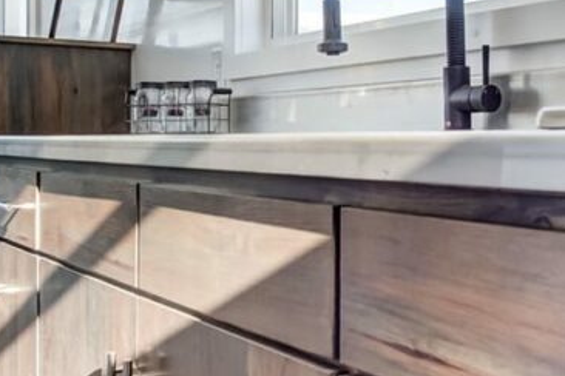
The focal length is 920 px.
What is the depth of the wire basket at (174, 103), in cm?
224.2
